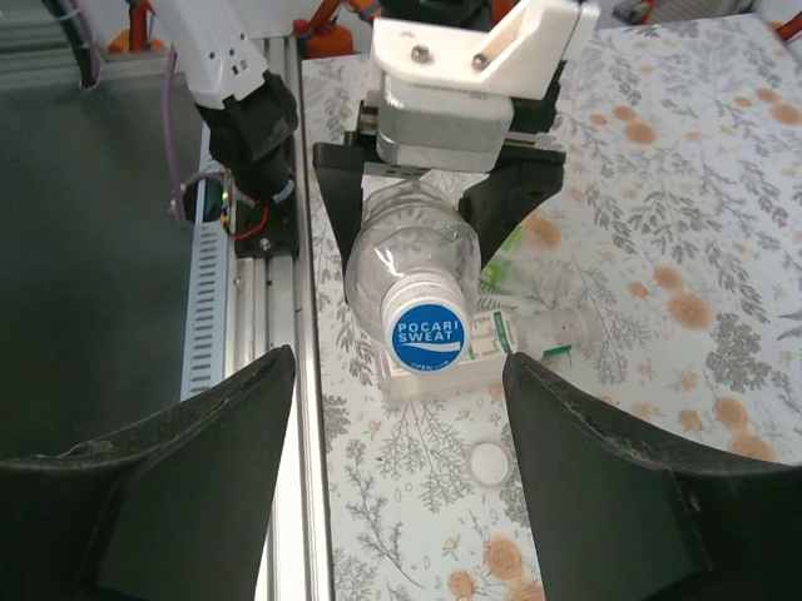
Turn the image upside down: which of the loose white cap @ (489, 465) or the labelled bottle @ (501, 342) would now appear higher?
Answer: the loose white cap
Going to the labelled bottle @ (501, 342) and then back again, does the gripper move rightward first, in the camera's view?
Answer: yes
